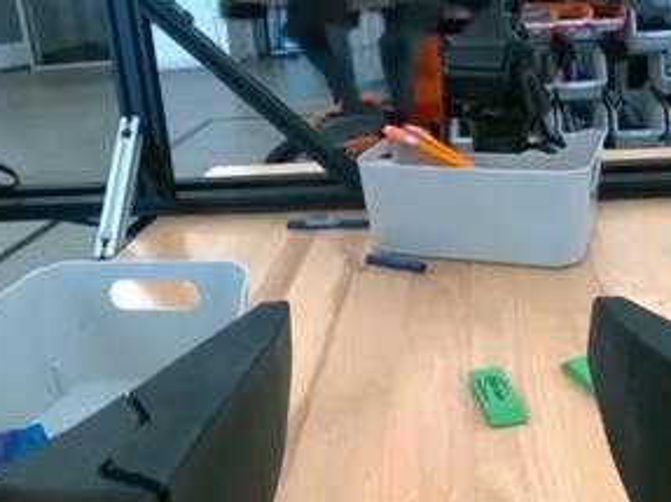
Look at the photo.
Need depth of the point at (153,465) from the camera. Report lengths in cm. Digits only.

6.2

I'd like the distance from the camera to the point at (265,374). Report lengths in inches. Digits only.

3.4

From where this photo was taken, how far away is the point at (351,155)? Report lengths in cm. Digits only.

76.0

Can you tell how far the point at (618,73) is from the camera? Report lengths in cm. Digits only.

227.4

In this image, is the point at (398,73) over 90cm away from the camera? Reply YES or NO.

NO

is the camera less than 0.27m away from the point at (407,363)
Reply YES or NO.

NO

